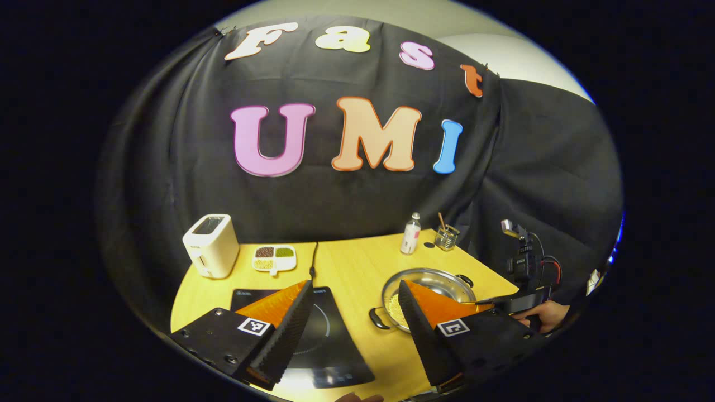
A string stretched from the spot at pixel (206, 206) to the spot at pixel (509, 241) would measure 150.3 centimetres.
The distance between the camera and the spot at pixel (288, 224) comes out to 67.2 centimetres.
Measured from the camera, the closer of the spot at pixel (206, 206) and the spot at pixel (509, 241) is the spot at pixel (206, 206).
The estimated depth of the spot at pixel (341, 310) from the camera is 38.3 centimetres.
